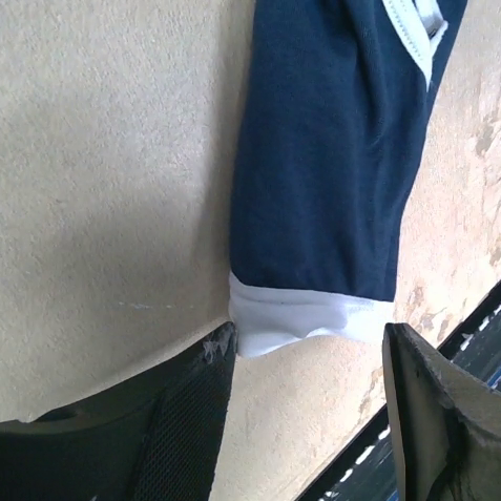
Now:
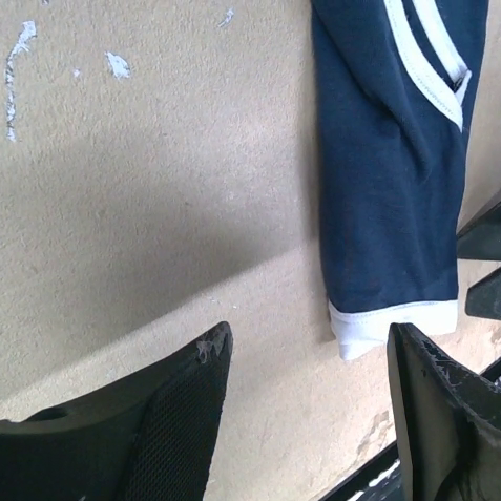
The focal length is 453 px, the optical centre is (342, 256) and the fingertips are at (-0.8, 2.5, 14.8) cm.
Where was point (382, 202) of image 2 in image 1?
[321, 140]
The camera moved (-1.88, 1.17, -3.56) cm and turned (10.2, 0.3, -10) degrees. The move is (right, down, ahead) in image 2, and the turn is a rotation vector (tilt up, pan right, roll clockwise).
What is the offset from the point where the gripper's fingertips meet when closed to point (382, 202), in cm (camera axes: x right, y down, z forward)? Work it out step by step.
In image 1: (321, 140)
Lens distortion: small
Without the rotation = (321, 140) rotated by (-10.2, -0.3, 10) degrees = (332, 221)
Parallax in x = 332 - 382 = -50 px
Pixels from centre = 332 - 342 = -10 px
Depth = (focal length × move right - pixels from centre × move ahead) / parallax = (453 × (-1.88) - (-10) × (-3.56)) / (-50) = (-851.64 - 35.6) / (-50) = -887.24 / (-50) = 17.7 cm
Right of the camera = (x - centre x) × depth / focal length = (382 - 342) × 17.7 / 453 = 1.6 cm
Down from the camera = (y - centre y) × depth / focal length = (202 - 256) × 17.7 / 453 = -2.1 cm
Offset = (right, down, depth) - fingertips = (1.6, -2.1, 17.7) - (-0.8, 2.5, 14.8) = (2.4, -4.6, 2.9) cm
Between the fingers? no
